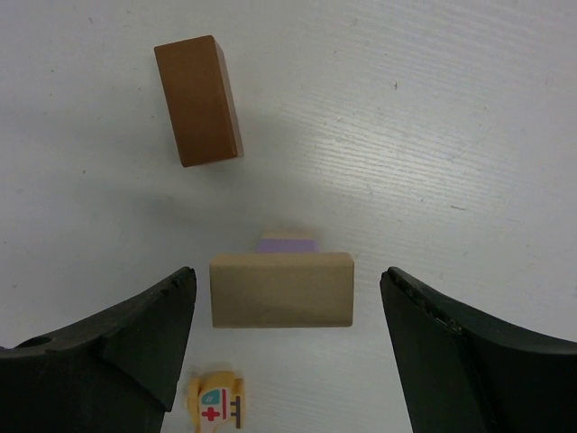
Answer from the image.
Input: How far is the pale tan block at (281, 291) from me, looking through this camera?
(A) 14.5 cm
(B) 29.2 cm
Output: A
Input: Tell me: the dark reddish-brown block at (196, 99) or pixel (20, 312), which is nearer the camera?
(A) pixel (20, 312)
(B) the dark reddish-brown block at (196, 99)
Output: B
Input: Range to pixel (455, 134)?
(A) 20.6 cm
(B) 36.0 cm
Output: A
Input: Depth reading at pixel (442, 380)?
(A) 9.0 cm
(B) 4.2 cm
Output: A
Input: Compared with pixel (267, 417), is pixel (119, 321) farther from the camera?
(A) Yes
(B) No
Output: B
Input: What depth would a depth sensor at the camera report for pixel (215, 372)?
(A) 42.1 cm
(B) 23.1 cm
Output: B
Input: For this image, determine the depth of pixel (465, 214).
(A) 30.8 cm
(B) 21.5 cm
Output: B
